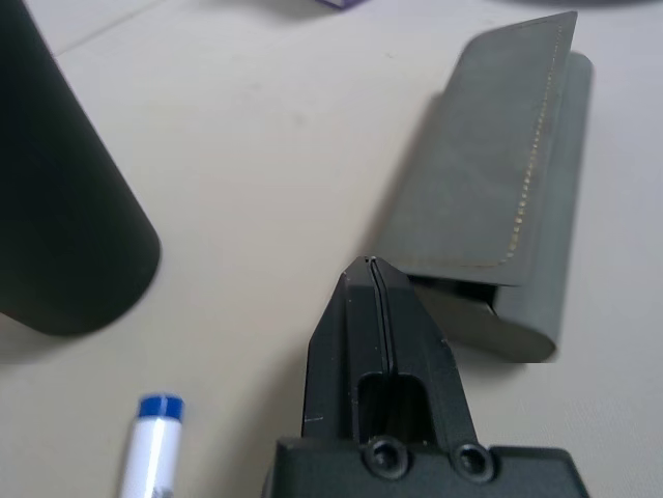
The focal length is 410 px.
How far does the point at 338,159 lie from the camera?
21.0 centimetres

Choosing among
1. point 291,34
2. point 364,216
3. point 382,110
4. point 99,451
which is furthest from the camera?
point 291,34

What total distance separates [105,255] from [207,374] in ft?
0.180

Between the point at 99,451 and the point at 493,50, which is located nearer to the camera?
the point at 99,451

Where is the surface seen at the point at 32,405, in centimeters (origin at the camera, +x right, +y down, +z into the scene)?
(-10.8, 5.6, 14.6)

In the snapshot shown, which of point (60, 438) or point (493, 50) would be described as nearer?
point (60, 438)

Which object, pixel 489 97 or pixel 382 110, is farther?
pixel 382 110

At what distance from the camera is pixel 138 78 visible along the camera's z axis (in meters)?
0.277

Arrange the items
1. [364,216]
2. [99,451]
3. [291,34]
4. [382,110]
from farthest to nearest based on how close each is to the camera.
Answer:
[291,34] → [382,110] → [364,216] → [99,451]

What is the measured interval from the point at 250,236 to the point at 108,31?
262mm

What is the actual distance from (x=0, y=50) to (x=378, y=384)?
0.110 metres

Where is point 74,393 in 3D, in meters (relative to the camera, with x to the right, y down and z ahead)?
(-0.094, 0.052, 0.147)

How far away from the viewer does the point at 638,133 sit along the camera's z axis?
0.653 feet

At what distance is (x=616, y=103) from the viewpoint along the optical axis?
0.214m

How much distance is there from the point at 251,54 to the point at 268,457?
0.254m

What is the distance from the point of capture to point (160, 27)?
12.54 inches

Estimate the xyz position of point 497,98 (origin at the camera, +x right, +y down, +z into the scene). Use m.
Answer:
(0.075, -0.069, 0.182)

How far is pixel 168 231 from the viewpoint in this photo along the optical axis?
19.0 centimetres

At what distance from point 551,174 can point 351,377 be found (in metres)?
0.116

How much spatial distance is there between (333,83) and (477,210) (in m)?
0.146

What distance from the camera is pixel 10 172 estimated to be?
0.099 metres

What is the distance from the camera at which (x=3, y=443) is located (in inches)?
5.53

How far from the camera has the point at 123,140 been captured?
0.239m
